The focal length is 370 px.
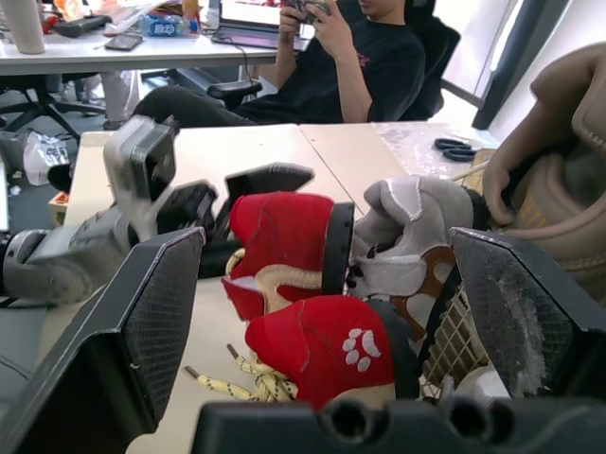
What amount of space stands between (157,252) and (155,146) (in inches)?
6.80

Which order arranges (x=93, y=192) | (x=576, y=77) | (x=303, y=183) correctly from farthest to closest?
1. (x=93, y=192)
2. (x=303, y=183)
3. (x=576, y=77)

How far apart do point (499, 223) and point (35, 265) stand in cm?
33.4

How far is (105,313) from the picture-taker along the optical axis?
62 mm

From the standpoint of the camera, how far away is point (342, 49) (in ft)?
2.957

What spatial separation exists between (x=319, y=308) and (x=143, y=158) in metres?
0.145

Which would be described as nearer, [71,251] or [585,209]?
[585,209]

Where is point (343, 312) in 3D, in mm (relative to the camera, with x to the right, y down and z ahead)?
(16, 34, 145)

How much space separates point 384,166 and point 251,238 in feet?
1.602

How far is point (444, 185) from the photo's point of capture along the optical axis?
187 millimetres

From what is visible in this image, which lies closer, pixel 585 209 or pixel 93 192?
pixel 585 209

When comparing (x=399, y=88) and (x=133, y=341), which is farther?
(x=399, y=88)

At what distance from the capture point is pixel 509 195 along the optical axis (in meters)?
0.195

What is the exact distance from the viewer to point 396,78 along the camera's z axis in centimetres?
95.6

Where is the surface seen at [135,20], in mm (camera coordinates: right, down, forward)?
(-569, -706, 1254)

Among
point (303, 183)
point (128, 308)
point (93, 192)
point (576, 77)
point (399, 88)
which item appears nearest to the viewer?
point (128, 308)

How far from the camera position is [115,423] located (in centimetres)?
6.5

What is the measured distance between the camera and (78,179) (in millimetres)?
510

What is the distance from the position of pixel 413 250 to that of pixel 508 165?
2.73 inches

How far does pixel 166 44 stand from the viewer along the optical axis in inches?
45.69

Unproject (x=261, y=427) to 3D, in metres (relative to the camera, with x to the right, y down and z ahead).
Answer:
(-0.005, 0.024, 0.044)

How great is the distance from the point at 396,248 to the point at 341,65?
84.0 cm

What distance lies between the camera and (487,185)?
194mm
